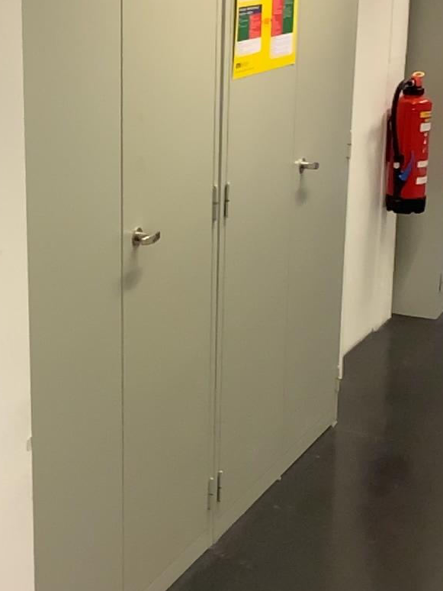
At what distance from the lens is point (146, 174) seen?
2759 millimetres

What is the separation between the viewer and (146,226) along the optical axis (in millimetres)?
2791

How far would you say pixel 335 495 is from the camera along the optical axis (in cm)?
366

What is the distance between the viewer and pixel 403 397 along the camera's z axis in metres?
4.43

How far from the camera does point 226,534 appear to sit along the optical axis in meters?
3.39

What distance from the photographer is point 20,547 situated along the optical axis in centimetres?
219

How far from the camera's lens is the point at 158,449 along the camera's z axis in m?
2.98

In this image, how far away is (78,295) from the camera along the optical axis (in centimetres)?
254
